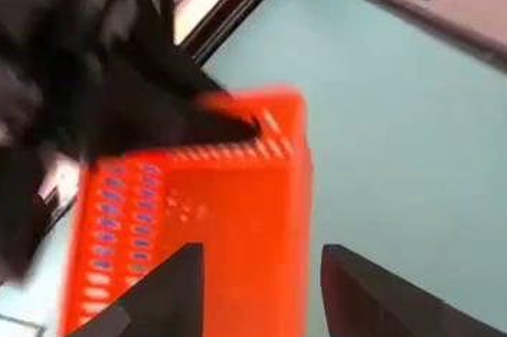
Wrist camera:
### Lateral shift needed to align the end effector with the orange basket at <219, 196>?
1.2 cm left

### Along the gripper's axis, how far is the orange basket at <219, 196> ahead of the jaws?
12.7 cm

